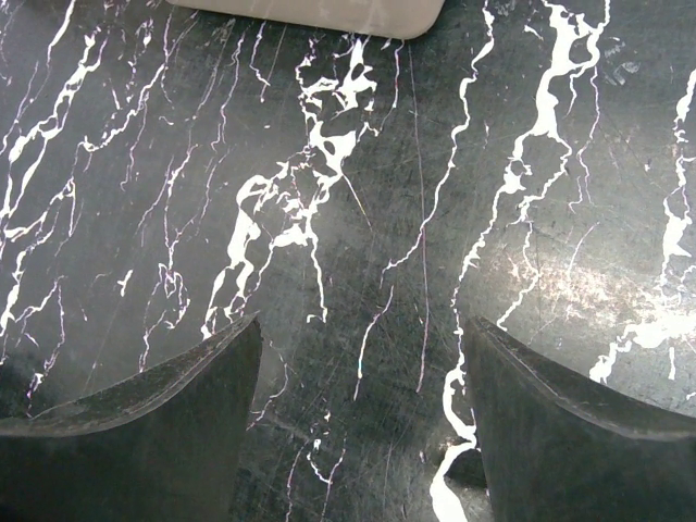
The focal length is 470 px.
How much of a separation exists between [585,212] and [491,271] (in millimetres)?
45

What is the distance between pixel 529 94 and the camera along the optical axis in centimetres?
20.8

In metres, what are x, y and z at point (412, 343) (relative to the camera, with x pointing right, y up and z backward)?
(0.029, -0.036, -0.207)

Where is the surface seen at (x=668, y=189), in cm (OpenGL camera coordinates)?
(12.5, 2.8, -17.8)

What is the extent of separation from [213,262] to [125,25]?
0.195m

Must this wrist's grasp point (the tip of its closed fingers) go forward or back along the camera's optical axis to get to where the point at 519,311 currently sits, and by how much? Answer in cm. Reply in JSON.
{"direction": "forward", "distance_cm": 4.3}

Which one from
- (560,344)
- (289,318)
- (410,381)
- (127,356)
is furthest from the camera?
(127,356)

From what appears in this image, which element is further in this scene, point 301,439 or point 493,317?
point 301,439

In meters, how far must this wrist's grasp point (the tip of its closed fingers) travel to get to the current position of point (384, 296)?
0.069

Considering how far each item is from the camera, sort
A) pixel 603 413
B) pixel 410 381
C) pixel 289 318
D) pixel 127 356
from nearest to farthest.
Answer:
pixel 603 413 → pixel 410 381 → pixel 289 318 → pixel 127 356

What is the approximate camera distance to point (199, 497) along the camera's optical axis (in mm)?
97

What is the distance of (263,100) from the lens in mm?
268

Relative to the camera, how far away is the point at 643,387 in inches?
6.65

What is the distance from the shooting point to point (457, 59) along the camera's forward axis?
0.225m

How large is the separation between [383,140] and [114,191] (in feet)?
0.588

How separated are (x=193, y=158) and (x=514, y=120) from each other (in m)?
0.181

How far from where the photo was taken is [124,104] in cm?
31.5

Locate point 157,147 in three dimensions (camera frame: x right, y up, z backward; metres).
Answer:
(-0.118, 0.070, -0.295)

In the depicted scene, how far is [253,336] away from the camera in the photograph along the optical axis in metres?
0.141

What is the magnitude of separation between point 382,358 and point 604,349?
0.091 metres

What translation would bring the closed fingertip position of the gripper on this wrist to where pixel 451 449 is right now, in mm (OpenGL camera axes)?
(39, -57, -43)

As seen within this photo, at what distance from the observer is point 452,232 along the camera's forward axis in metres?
0.209

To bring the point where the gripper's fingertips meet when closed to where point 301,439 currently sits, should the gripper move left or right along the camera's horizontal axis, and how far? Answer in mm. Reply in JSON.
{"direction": "left", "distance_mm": 25}

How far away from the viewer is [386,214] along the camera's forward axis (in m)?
0.224

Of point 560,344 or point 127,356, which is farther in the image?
point 127,356

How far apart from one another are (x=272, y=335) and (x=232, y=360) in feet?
0.390
